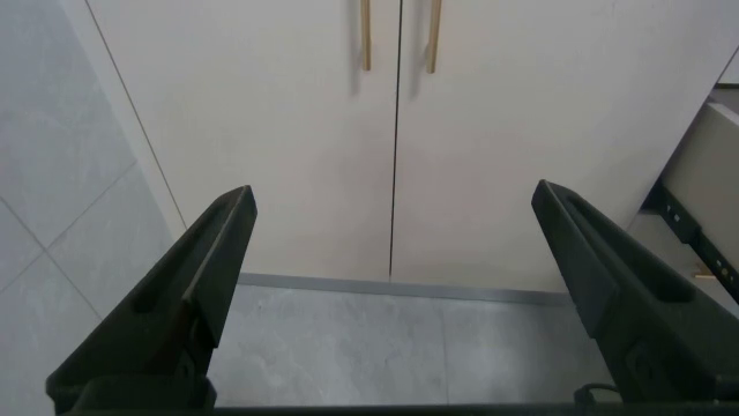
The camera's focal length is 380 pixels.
Depth of the closed cabinet doors seen at (289, 116) from the viewer?

approximately 53.6 centimetres

the camera and the grey tiled floor seen at (345, 346) less than 190 centimetres apart?

yes

depth of point (109, 218)

approximately 56.2 centimetres

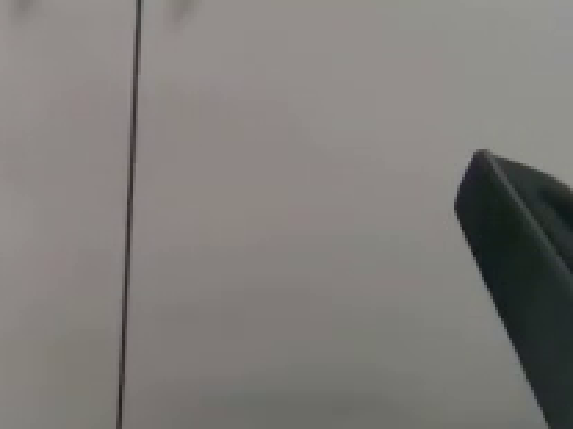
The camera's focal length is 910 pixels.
Depth of the cabinet seen at (430, 137) from the viewer?

approximately 51.7 centimetres

the camera and point (51, 280) less than 30 centimetres apart?

no

depth of point (283, 256)

approximately 56.4 centimetres

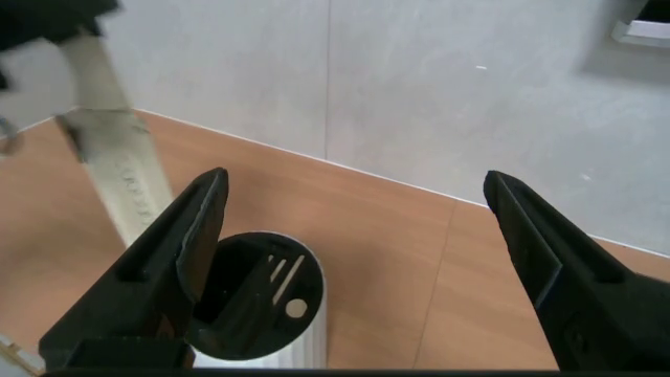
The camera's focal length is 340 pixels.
Depth of point (294, 287) from the viewer?

approximately 31.9 centimetres

the camera and point (384, 223) less than 40 centimetres apart?

no

depth of the holder seen at (262, 304)

approximately 29.4 centimetres

